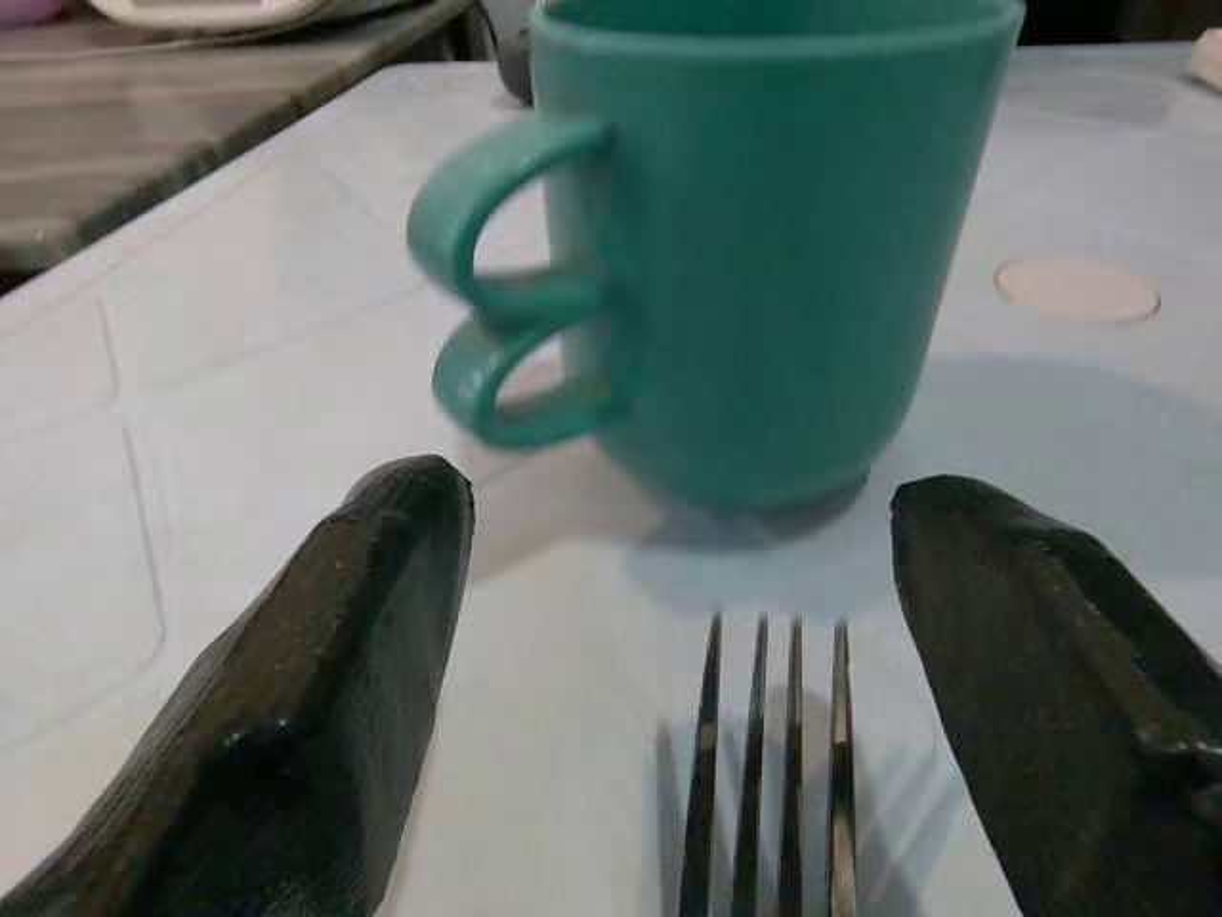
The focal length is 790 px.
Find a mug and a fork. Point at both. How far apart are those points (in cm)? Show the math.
Mug: pixel (762, 247), depth ≈ 12.6 cm
Fork: pixel (793, 812), depth ≈ 12.0 cm
Offset across the image ≈ 8.8 cm
Depth offset = 12.6 - 12.0 = 0.6 cm
Total distance = √(offset across the image² + depth offset²) = √(8.8² + 0.6²) = 8.8 cm
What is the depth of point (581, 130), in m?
0.118
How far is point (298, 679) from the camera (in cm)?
5.9
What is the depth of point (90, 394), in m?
0.235
